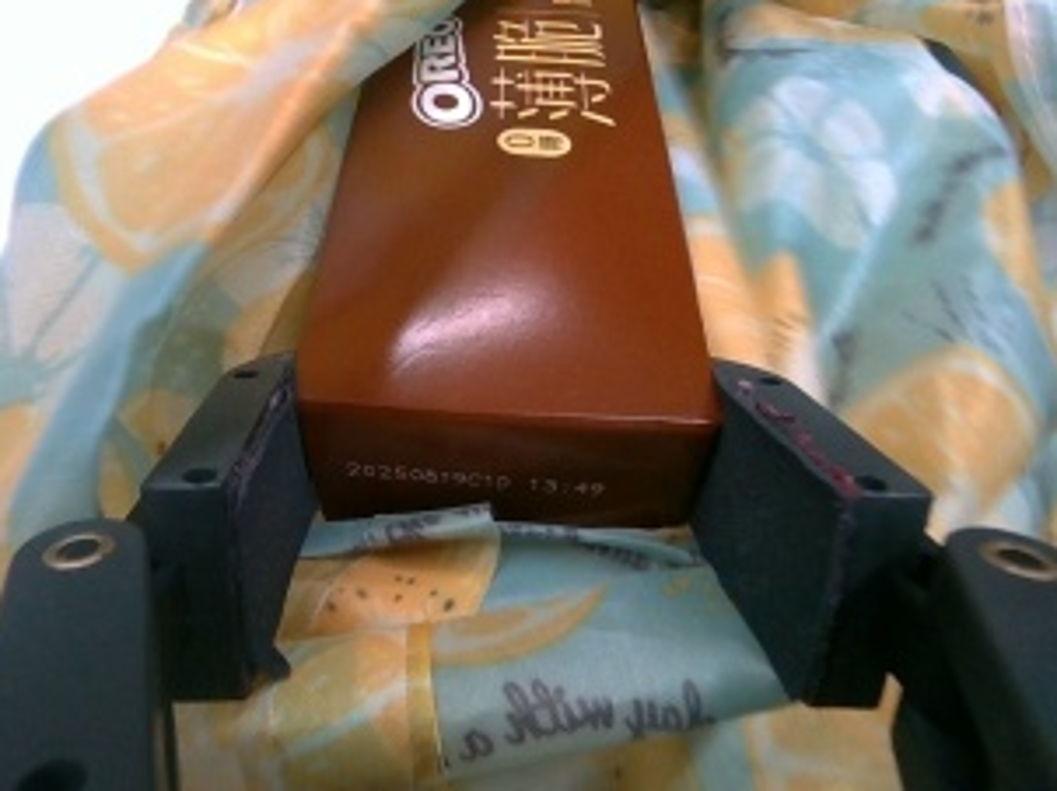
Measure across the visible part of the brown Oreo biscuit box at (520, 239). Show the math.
Actual span ≈ 4.8 cm
Endpoints: (327, 239), (684, 239)
Apparent span = 684 - 327 = 357 px
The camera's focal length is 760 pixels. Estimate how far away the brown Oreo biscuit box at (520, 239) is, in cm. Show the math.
Depth = focal length * actual span / apparent span = 760 * 4.8 / 357 = 10.2 cm
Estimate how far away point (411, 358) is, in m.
0.089
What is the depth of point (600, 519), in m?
0.094
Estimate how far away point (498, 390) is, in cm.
8.7
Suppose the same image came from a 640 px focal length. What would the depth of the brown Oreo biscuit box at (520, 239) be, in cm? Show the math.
Depth = focal length * actual span / apparent span = 640 * 4.8 / 357 = 8.6 cm
